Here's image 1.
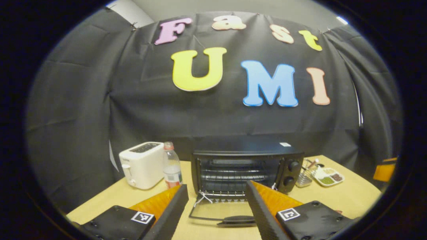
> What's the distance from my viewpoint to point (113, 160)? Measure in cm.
68.9 cm.
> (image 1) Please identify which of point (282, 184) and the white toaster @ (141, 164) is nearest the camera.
It looks like point (282, 184) is nearer.
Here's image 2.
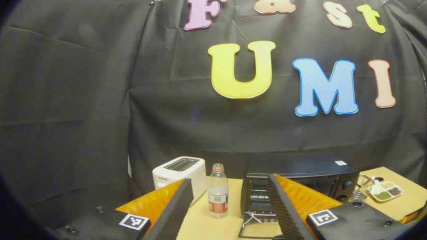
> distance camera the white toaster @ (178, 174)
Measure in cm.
50.5 cm.
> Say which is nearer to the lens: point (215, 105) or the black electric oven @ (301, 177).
The black electric oven @ (301, 177) is in front.
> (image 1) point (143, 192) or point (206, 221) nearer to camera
Should be point (206, 221).
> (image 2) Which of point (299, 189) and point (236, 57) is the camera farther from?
Point (236, 57) lies farther out.
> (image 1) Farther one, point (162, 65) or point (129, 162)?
Point (162, 65), it's more distant.
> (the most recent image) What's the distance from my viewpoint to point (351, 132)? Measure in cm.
Depth: 62.2 cm.
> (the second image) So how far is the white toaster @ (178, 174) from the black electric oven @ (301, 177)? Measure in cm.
approx 37.1 cm
